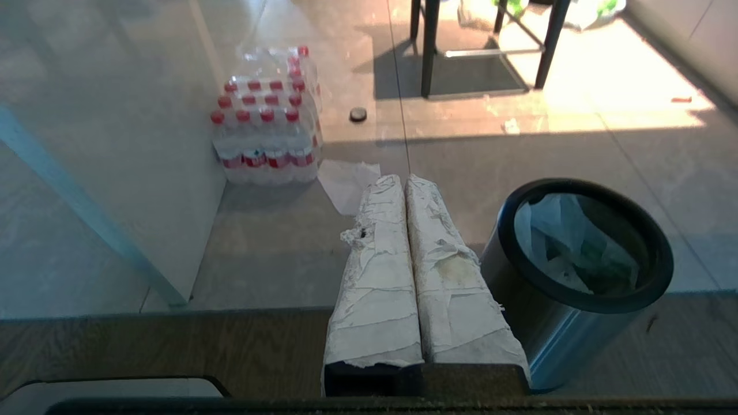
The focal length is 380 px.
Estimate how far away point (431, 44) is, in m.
1.14
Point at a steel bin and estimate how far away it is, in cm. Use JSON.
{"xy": [554, 328], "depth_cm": 48.4}
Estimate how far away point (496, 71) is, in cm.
135.7
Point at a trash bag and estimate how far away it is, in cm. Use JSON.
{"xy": [568, 245], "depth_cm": 59.3}
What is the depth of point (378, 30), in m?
1.61
